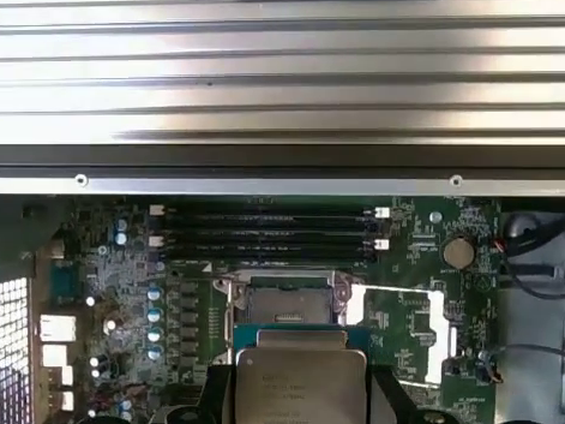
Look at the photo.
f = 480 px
1. Can you see whether the spot at pixel [344, 386] or the spot at pixel [206, 167] is farther from the camera?
The spot at pixel [206, 167].
2. Please identify which of the cpu @ [301, 405] and the spot at pixel [522, 59] is nearest the camera.
The cpu @ [301, 405].
3. When you look at this photo, can you tell me which of the two, the spot at pixel [372, 348] or the spot at pixel [256, 359], is positioned farther away from the camera that took it?
The spot at pixel [372, 348].
4. What's the distance from my viewpoint to the spot at pixel [190, 153]?
About 0.174 m.
5. What distance separates the spot at pixel [240, 372] from the camera?
About 0.153 m.
